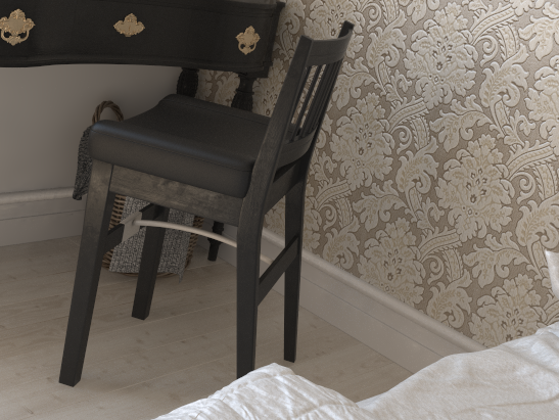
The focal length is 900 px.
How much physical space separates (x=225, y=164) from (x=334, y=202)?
2.59ft

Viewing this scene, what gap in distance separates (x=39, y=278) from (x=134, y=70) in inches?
26.7

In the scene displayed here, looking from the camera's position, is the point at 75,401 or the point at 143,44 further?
the point at 143,44

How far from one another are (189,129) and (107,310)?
0.63 meters

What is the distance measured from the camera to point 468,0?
2161 mm

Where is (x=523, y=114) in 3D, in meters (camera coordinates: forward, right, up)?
(2.09, 0.58, 0.22)

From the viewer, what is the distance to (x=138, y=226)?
7.15 feet

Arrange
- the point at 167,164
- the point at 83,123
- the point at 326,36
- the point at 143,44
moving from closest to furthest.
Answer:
the point at 167,164 → the point at 143,44 → the point at 326,36 → the point at 83,123

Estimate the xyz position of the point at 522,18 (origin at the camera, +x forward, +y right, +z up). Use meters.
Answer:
(2.06, 0.57, 0.45)

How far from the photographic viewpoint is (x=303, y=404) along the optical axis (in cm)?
106

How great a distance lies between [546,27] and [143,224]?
3.40ft

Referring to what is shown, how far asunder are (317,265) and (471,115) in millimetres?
655

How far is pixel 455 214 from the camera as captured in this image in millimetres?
2260

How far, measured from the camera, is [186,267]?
273 cm

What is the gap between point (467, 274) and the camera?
2254 mm

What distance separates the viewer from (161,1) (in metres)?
2.25

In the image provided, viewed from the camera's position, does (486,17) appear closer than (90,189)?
No

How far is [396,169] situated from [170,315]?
70 centimetres

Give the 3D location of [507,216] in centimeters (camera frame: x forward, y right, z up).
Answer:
(216, 55, -2)

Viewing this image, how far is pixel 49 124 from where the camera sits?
8.59 feet

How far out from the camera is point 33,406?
1954 millimetres

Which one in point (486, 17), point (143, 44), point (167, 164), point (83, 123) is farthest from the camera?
point (83, 123)

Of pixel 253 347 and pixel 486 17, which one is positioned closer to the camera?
pixel 253 347
